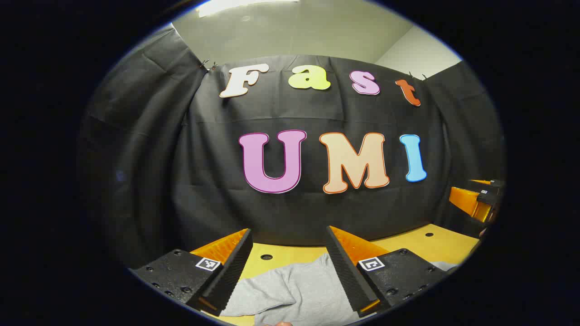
Range to the spot at 313,126, in centimetres? Answer in a sentence. -> The spot at 313,126 sits 65.3 cm from the camera.
Determine whether the spot at 187,85 is located at a distance greater than 32 cm from the camera. Write 1 for yes and 0 for no. -> 1
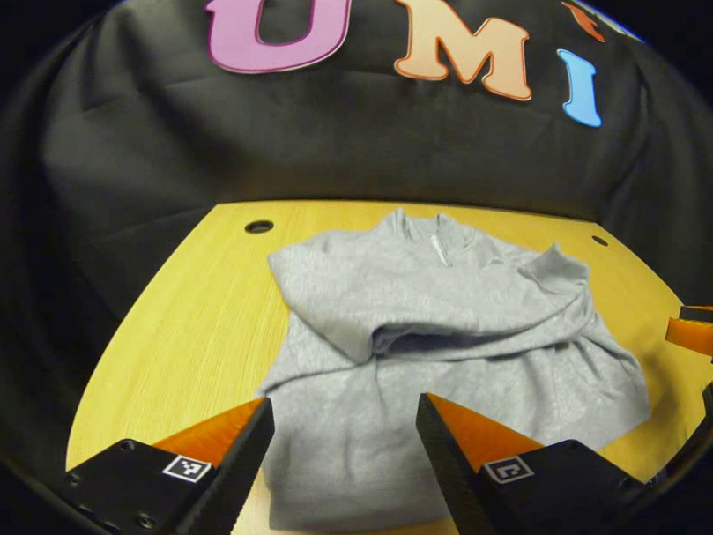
Range to the worktop at 181,339, in centimetres? Answer in a sentence. -> The worktop at 181,339 sits 26.4 cm from the camera.
Determine whether the spot at 238,137 is located at a distance greater than 22 cm from the camera. Write 1 for yes and 0 for no. -> 1
